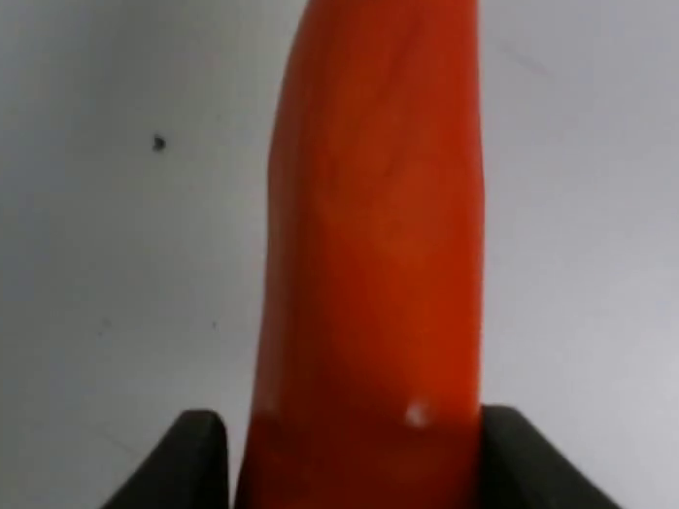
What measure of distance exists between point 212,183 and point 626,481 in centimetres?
9.2

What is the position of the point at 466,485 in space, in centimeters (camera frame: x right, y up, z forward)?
(1.4, -2.6, 9.9)

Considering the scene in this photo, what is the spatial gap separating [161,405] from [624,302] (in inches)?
3.22

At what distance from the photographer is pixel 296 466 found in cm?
9.5

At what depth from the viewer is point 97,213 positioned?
0.455 feet

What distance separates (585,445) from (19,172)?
0.353 ft

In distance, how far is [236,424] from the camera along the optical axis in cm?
14.9

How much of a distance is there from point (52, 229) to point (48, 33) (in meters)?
0.030

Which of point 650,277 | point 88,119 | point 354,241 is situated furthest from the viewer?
point 650,277

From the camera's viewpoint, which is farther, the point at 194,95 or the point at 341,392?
the point at 194,95

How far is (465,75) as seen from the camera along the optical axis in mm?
94

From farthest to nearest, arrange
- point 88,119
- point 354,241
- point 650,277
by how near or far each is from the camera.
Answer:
point 650,277 → point 88,119 → point 354,241

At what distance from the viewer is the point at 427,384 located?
0.094 m

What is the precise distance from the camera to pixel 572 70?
0.482 feet

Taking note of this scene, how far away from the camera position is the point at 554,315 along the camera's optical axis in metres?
0.154

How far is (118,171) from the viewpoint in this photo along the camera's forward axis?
0.138 m

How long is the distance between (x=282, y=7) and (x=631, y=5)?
0.190 ft

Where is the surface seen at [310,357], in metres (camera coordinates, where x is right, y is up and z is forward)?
(-0.003, -0.011, 0.094)

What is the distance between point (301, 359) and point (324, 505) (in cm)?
1.6

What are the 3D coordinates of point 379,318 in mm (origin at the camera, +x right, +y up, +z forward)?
(4, -7, 92)

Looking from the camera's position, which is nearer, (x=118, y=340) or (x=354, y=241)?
(x=354, y=241)

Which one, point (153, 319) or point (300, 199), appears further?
point (153, 319)

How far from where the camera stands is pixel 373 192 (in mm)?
91
